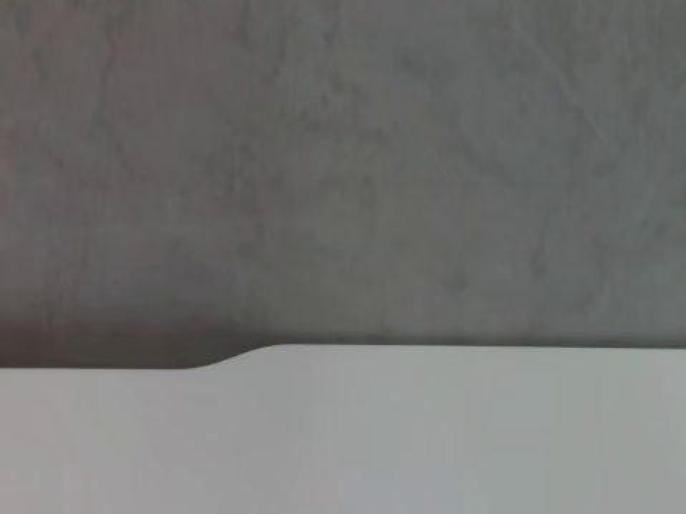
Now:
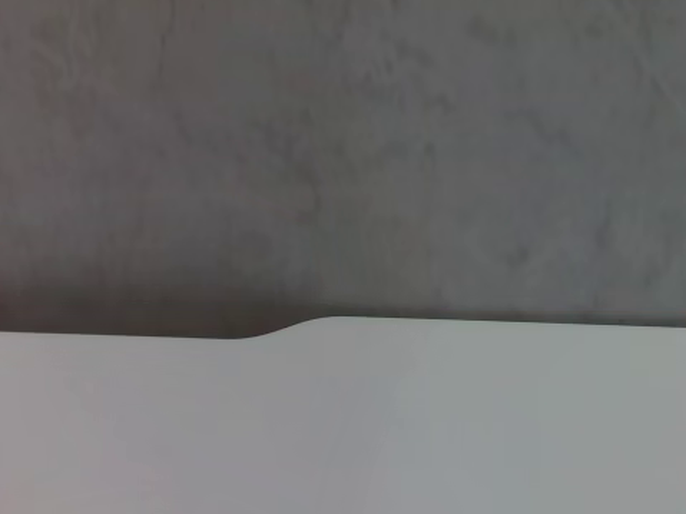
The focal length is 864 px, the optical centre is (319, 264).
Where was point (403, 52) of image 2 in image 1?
[338, 88]
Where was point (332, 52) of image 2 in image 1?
[270, 88]
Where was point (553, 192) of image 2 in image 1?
[488, 220]
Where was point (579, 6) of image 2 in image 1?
[504, 43]
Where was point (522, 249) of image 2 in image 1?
[461, 276]
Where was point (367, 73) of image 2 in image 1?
[304, 109]
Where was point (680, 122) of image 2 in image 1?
[605, 152]
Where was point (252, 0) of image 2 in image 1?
[190, 40]
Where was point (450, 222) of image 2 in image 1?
[391, 251]
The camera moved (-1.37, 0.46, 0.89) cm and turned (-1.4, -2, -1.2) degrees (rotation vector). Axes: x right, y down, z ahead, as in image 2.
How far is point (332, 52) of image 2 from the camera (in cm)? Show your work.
In image 1: (270, 88)
Lens distortion: small
Corrected for the turn = (270, 88) rotated by (1.4, 2, 1.2) degrees = (304, 65)
Shift in x = 304 - 332 = -28 px
Pixels from centre = 304 - 319 = -15 px
Depth = (focal length × move right - pixels from centre × move ahead) / shift = (864 × (-1.37) - (-15) × 0.89) / (-28) = (-1183.68 - (-13.35)) / (-28) = -1170.33 / (-28) = 41.8 cm
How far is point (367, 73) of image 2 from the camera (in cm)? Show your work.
In image 1: (304, 109)
Lens distortion: small
Corrected for the turn = (304, 109) rotated by (1.4, 2, 1.2) degrees = (338, 87)
Shift in x = 338 - 367 = -29 px
Pixels from centre = 338 - 319 = 19 px
Depth = (focal length × move right - pixels from centre × move ahead) / shift = (864 × (-1.37) - 19 × 0.89) / (-29) = (-1183.68 - 16.91) / (-29) = -1200.59 / (-29) = 41.4 cm
